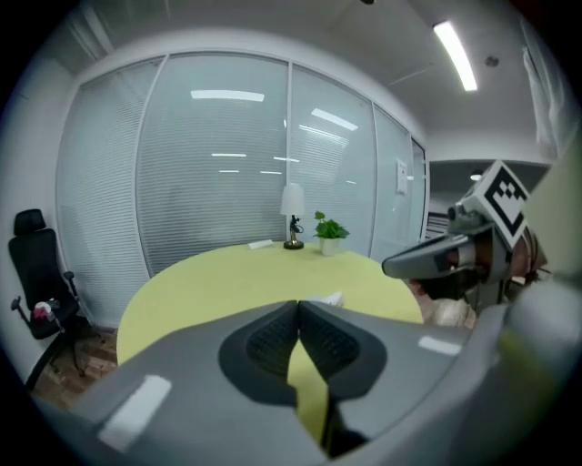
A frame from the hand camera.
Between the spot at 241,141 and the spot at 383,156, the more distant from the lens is the spot at 383,156.
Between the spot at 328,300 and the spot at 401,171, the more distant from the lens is the spot at 401,171.
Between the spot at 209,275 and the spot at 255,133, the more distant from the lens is the spot at 255,133.
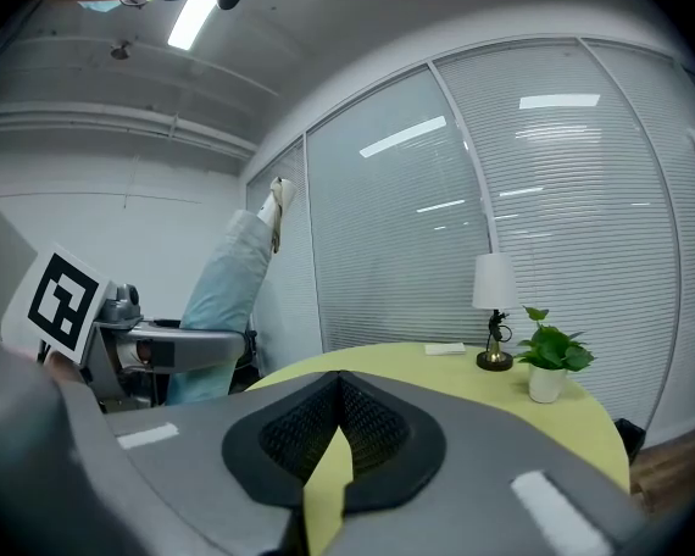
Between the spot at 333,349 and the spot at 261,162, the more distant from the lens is the spot at 261,162.
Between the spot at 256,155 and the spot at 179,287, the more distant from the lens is the spot at 256,155.
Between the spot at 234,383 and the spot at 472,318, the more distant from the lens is the spot at 234,383.
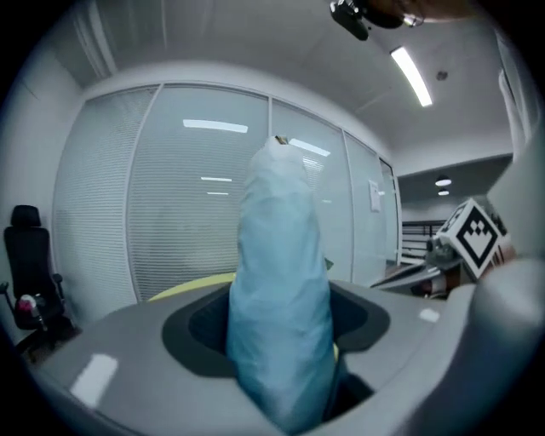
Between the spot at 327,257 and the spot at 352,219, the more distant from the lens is the spot at 352,219.
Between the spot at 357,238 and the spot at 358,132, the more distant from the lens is the spot at 358,132.
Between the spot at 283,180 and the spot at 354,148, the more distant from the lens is the spot at 354,148.
